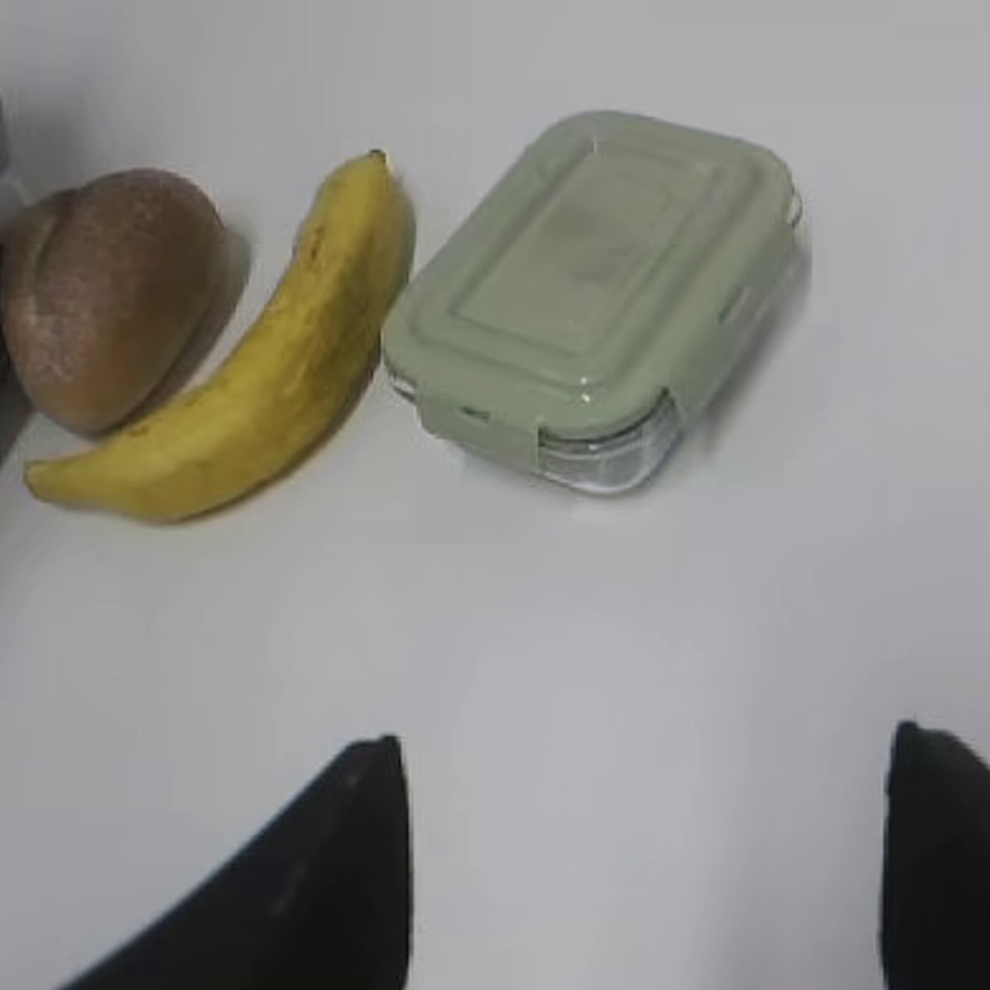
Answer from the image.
Does the width of the lunch box exceed 6 cm? (Y/N) Answer: Y.
